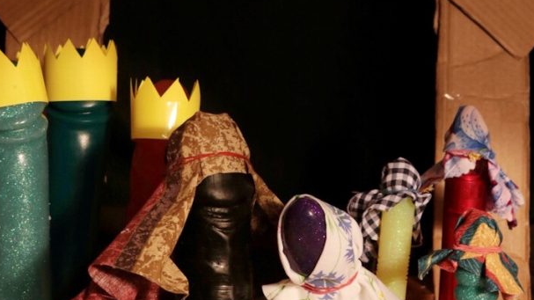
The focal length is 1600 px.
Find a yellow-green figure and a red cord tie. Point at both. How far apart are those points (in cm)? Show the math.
Yellow-green figure: pixel (391, 223), depth: about 130.3 cm
Red cord tie: pixel (327, 289), depth: about 120.4 cm
Gap across the image: about 6.7 cm
Depth gap = 130.3 - 120.4 = 9.9 cm
Distance = sqrt(gap across the image^2 + depth gap^2) = sqrt(6.7^2 + 9.9^2) = 12.0 cm
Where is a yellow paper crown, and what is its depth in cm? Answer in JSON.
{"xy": [4, 80], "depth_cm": 125.8}
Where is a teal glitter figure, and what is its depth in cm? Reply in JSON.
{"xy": [13, 202], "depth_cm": 126.4}
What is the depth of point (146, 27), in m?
1.58
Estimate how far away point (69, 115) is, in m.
1.32
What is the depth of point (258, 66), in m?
1.58
